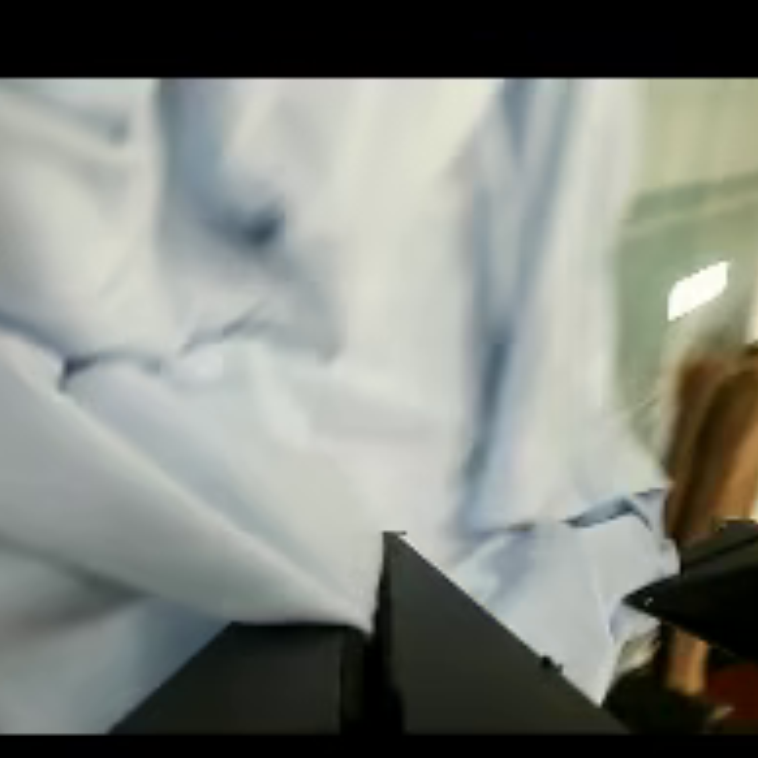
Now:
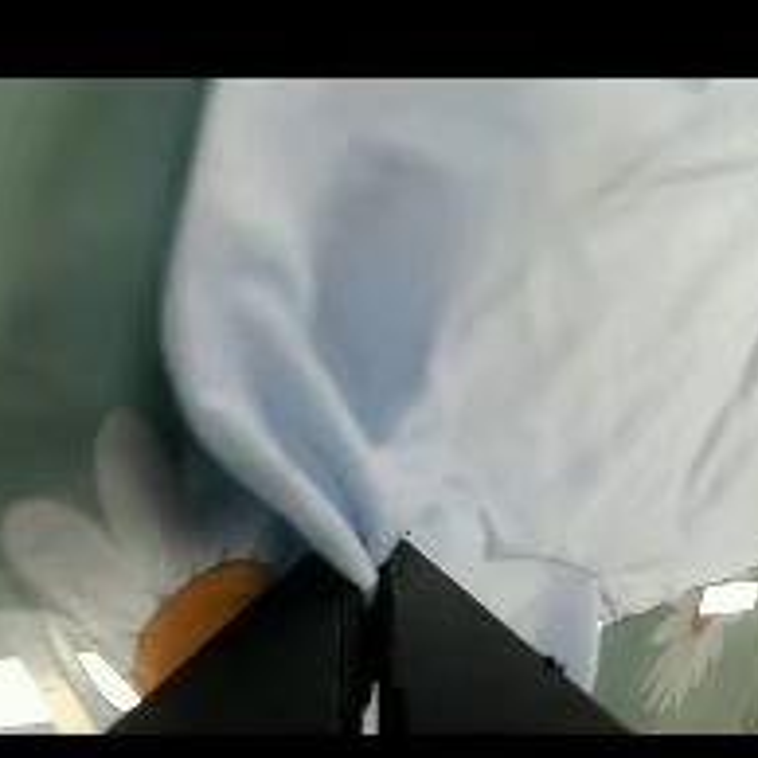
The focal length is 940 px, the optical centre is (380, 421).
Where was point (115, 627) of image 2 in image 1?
out of view
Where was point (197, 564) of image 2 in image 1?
out of view
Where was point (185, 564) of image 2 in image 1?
out of view
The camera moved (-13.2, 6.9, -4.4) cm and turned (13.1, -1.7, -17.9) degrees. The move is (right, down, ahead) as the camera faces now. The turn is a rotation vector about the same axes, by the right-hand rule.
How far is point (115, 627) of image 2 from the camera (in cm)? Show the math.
Match in image 1: out of view, so can't triangulate
Estimated depth ≈ 17.2 cm
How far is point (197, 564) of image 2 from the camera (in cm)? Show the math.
Match in image 1: out of view, so can't triangulate
Estimated depth ≈ 18.0 cm
